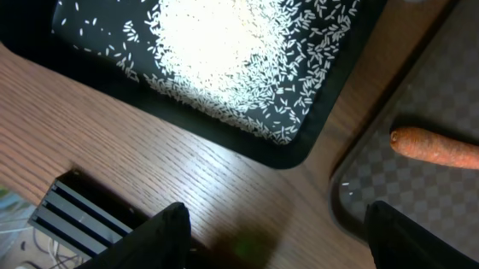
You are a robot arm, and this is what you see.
Input: Would a gripper entering from the left border of the photo reach the orange carrot sooner than one entering from the right border?
Output: no
Input: Does a rightward nudge carry the orange carrot away from the centre or toward the centre of the image?
Output: away from the centre
